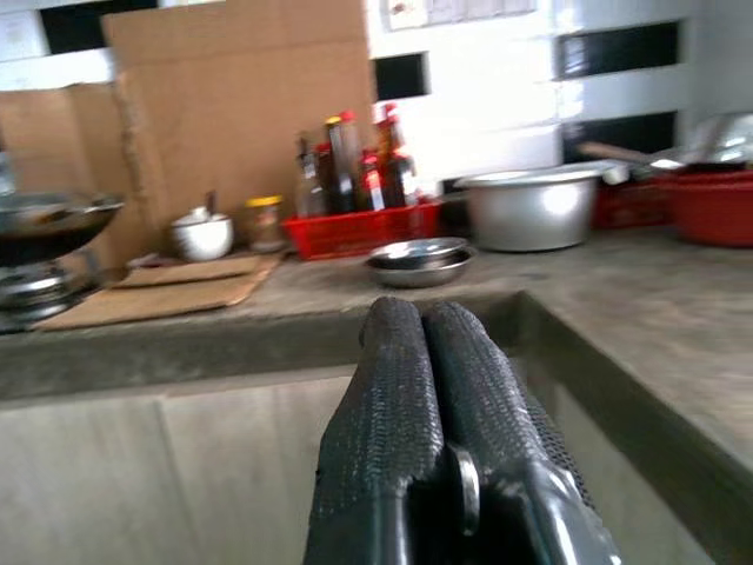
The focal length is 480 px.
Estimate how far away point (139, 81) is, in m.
1.053
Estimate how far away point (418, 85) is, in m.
1.067
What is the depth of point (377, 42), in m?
1.047
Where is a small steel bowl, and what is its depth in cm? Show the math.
Position in the image: (425, 277)
Edges: (374, 278), (466, 265)
Apparent size = sqrt((466 - 374)^2 + (278 - 265)^2) = 93 px
True size: about 12.6 cm
Distance from the camera = focal length * true size / apparent size = 480 * 12.6 / 93 = 65.0 cm
